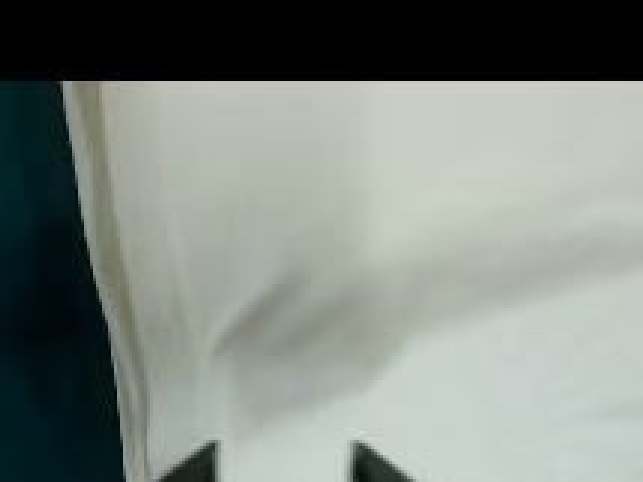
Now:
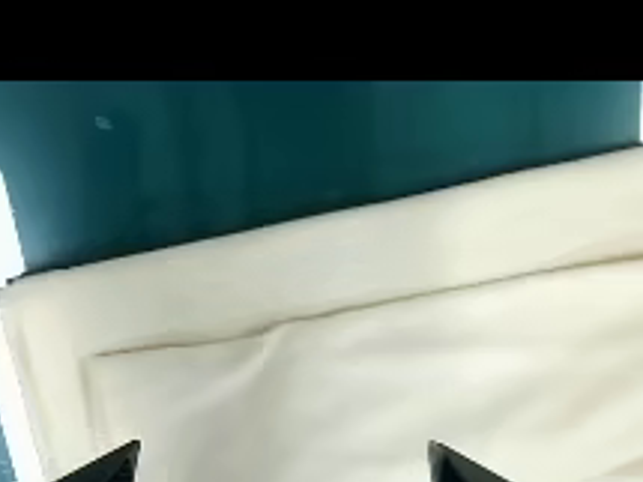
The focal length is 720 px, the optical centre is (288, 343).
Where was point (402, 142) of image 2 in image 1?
out of view
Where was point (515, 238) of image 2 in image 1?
out of view
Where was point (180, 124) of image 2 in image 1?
out of view
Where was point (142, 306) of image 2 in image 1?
[289, 152]
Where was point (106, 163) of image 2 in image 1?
out of view
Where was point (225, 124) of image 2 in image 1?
out of view
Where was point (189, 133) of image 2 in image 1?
out of view
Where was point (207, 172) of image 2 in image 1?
out of view
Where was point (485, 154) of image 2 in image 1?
out of view
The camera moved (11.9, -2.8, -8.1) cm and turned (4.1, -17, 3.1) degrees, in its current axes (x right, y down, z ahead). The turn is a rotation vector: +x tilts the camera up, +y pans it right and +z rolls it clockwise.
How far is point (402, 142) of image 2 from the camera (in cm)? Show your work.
Same point in image 1: out of view, so can't triangulate
Depth ≈ 29.7 cm
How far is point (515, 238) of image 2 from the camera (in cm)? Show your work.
Same point in image 1: out of view, so can't triangulate
Depth ≈ 31.4 cm
